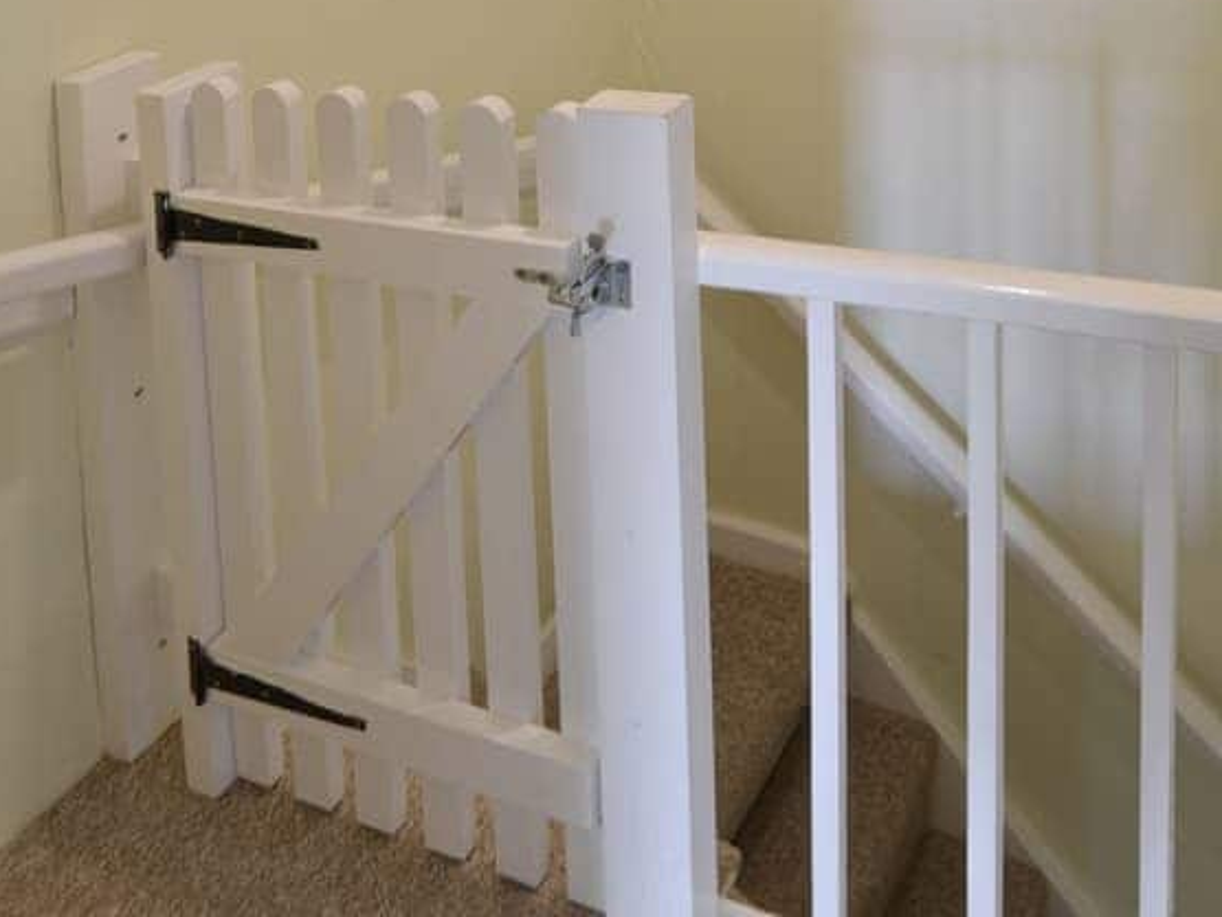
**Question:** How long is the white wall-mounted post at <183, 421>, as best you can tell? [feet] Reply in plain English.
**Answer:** The object referred to as the white wall-mounted post at <183, 421> is roughly 3.0 feet long.

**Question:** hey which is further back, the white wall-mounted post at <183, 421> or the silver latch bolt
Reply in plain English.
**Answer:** Comparing the white wall-mounted post at <183, 421> with the silver latch bolt, the object at greater depth is the white wall-mounted post.

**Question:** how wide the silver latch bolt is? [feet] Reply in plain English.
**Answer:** The real width of the silver latch bolt is roughly 0.4 feet.

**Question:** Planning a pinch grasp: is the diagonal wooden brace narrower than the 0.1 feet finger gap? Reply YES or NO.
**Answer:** NO

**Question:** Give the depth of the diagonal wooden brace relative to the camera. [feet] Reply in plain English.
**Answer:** The diagonal wooden brace appears at a camera distance of 9.5 feet.

